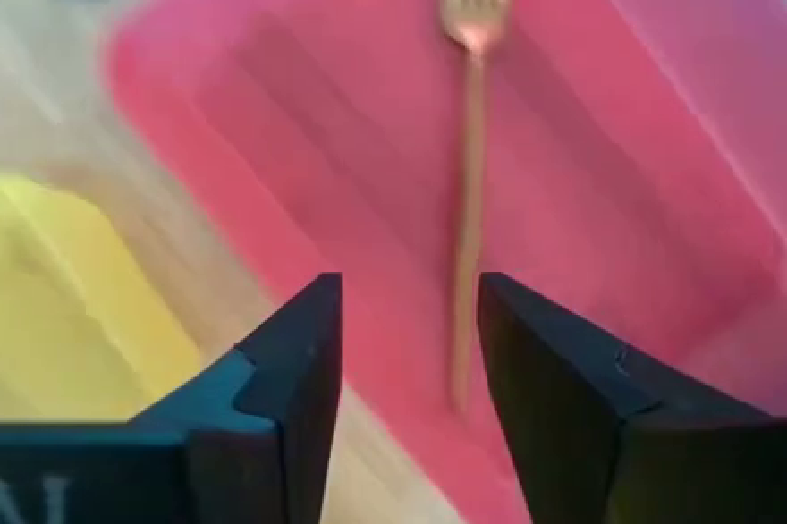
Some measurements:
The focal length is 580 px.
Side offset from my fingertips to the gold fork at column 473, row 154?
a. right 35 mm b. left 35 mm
a
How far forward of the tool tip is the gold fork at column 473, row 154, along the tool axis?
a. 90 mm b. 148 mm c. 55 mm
b
